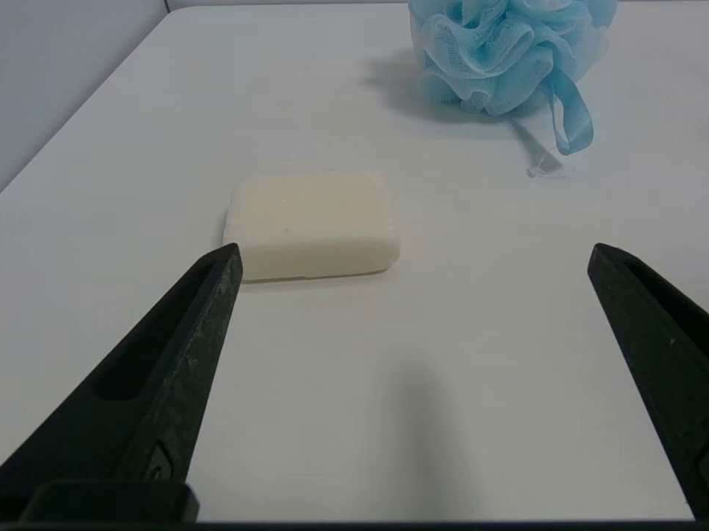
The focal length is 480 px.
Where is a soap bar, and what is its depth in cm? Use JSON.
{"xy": [312, 223], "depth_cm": 23.0}
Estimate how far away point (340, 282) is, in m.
0.239
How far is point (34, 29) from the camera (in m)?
0.343
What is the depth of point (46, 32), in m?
0.356
